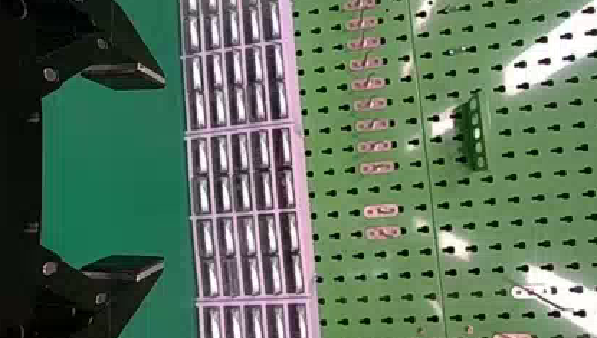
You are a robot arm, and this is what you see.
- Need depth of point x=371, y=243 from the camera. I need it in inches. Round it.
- 28 inches
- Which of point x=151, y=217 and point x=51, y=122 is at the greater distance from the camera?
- Point x=151, y=217
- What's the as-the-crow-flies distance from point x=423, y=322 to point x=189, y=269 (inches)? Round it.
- 20 inches
